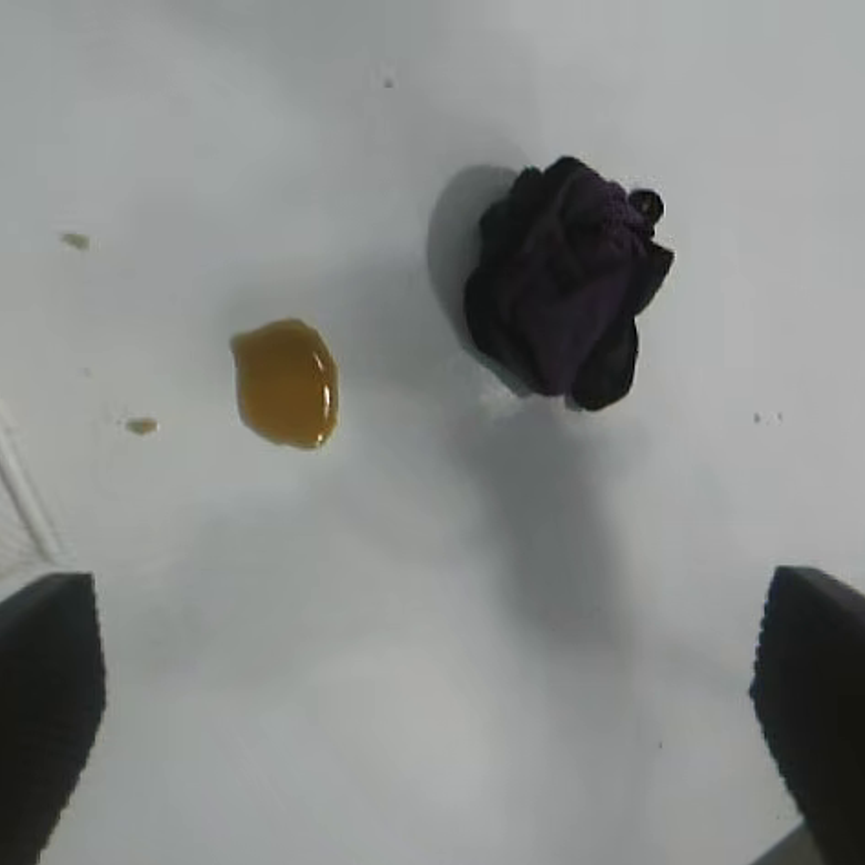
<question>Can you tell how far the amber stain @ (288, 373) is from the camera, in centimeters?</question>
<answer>35.9 centimeters</answer>
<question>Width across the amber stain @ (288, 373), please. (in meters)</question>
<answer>0.037 meters</answer>
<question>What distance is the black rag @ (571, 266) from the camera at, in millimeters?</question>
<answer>372 millimeters</answer>
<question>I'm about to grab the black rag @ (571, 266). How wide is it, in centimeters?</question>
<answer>7.0 centimeters</answer>
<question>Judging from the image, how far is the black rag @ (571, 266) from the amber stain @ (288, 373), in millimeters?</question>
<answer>118 millimeters</answer>
